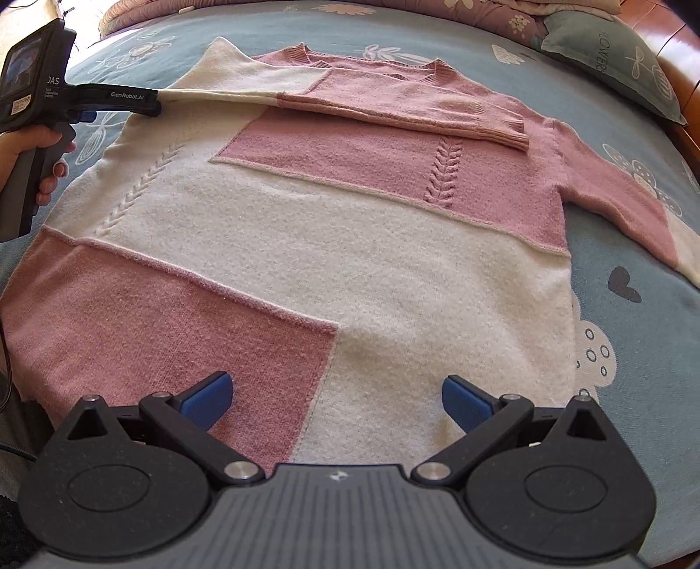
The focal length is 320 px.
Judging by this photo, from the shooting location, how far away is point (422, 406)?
0.500 ft

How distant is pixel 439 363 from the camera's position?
6.35 inches

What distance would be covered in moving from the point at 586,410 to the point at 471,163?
226 mm

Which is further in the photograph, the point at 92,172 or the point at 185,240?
the point at 92,172

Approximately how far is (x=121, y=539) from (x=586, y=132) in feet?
1.817

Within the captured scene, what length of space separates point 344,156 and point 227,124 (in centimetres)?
12.4

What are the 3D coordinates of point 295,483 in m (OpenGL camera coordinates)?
(-0.008, -0.034, -0.054)

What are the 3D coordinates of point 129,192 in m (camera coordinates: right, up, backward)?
(-0.174, 0.090, -0.221)

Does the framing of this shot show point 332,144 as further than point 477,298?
Yes

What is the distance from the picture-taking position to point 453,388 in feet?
0.404

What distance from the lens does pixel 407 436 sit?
0.146 meters

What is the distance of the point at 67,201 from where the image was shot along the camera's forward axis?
216 millimetres

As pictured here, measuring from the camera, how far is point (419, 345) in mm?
165

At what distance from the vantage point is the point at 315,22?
18.52 inches

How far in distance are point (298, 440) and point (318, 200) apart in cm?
14.9

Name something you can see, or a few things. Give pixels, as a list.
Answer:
- blue flowered bed sheet (634,333)
- cable (9,372)
- grey-green pillow (612,57)

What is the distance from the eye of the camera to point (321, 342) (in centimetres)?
16.6

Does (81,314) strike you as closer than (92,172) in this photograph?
Yes
